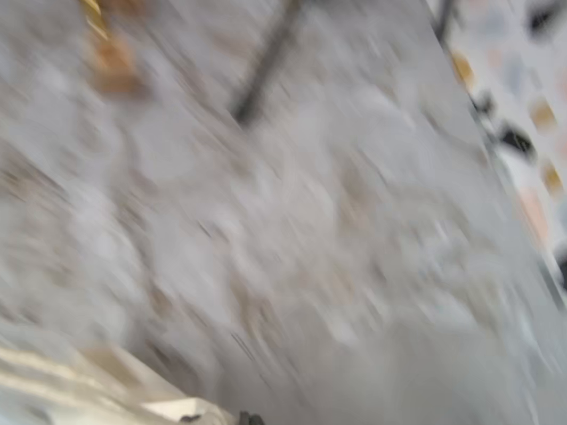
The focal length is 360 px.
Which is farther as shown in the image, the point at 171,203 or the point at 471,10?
the point at 471,10

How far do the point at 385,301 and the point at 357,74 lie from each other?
21.7cm

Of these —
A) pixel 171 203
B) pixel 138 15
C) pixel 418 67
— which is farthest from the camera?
pixel 418 67

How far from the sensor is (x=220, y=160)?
0.289m

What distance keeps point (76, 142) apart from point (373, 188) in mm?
253

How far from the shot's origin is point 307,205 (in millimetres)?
307

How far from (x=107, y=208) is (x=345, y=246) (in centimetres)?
19.0

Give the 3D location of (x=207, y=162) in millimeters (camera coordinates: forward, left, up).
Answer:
(282, 63, 37)

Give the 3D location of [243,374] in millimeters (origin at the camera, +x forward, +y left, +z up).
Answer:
(236, 28, -102)

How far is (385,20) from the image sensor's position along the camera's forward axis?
44.7 cm

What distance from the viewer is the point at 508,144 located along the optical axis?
0.450m

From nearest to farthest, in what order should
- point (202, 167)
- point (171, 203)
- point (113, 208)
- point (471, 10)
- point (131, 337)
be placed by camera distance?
1. point (131, 337)
2. point (113, 208)
3. point (171, 203)
4. point (202, 167)
5. point (471, 10)

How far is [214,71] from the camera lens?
1.044ft

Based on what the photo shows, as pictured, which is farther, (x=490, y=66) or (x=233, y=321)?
(x=490, y=66)

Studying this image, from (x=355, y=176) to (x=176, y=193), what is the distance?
165 millimetres

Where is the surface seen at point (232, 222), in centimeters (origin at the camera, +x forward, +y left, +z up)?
(27.3, 4.1, -0.7)

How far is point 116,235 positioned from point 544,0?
1.509 feet

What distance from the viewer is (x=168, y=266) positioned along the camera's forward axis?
240 mm

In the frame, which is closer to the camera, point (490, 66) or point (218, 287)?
point (218, 287)

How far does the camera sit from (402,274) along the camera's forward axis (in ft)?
1.061

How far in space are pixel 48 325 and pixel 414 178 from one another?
0.332m

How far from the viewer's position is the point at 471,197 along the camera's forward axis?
0.394 meters

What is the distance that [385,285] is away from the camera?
0.311 meters
